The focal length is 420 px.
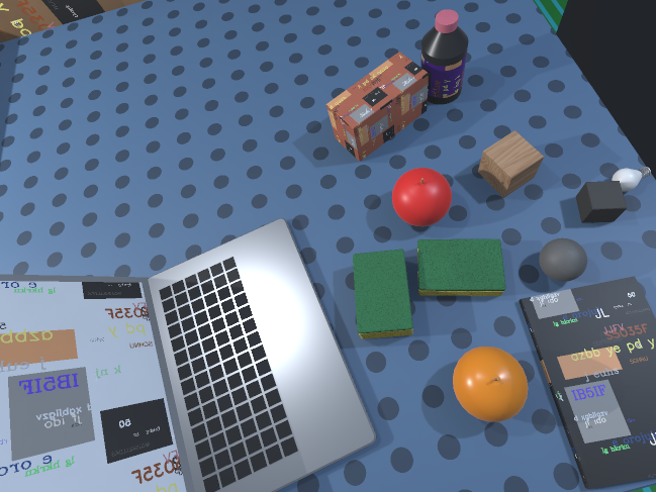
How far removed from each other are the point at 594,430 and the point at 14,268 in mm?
814

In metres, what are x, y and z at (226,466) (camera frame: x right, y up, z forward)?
(-0.114, -0.250, 0.499)

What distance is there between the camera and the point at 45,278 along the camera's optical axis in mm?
522

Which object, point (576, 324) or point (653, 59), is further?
point (653, 59)

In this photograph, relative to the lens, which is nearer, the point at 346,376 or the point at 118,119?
the point at 346,376

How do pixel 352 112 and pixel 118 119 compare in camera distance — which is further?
pixel 118 119

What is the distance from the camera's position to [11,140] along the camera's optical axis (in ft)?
2.595

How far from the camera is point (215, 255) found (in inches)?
23.96

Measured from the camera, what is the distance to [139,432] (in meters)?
0.492

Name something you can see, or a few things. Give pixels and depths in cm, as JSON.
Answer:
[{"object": "laptop", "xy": [151, 392], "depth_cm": 52.6}, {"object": "bottle", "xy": [445, 58], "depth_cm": 57.1}, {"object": "ball", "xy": [563, 260], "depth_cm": 47.9}, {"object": "box", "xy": [379, 105], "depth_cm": 57.4}]

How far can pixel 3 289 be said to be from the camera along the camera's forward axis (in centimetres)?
48.5

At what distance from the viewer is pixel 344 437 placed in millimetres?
487

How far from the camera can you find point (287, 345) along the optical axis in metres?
0.540

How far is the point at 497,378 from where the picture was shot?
416 mm

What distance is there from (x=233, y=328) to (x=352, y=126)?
0.310 metres

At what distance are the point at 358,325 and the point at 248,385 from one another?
15.5 centimetres

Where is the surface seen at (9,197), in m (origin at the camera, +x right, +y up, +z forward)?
(-0.533, 0.082, 0.737)

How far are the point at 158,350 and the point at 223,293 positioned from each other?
0.106m
